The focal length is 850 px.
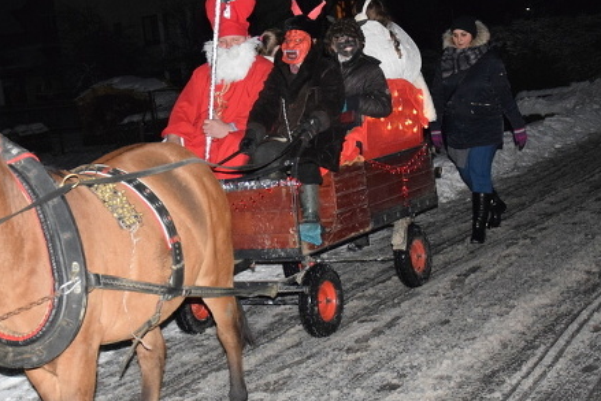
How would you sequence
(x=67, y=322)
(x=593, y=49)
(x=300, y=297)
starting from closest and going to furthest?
(x=67, y=322), (x=300, y=297), (x=593, y=49)

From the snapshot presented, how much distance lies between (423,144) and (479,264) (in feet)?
3.81

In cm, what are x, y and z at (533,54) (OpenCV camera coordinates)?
(635, -403, 2361)

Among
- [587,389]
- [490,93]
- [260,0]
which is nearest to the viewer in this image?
[587,389]

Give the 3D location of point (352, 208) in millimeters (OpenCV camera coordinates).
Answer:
(388, 58, 6472)

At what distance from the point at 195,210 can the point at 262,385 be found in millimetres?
1356

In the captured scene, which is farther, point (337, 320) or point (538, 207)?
point (538, 207)

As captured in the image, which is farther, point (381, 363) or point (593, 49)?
point (593, 49)

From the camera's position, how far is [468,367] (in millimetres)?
5326

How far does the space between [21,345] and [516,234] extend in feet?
19.8

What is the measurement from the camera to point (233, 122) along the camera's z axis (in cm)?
655

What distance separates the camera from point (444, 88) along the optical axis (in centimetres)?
880

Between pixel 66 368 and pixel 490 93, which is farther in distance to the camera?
pixel 490 93

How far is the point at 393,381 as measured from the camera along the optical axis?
17.1 ft

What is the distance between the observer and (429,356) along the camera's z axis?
5562 mm

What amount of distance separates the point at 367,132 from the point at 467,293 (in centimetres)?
149

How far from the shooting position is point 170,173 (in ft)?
15.1

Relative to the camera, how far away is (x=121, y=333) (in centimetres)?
399

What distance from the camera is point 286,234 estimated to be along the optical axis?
6.00 meters

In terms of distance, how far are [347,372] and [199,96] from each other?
8.17 ft

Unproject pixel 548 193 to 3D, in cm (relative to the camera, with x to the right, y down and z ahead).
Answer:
(292, -9, 1032)

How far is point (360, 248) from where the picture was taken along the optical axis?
799cm

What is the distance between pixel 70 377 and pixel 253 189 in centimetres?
266
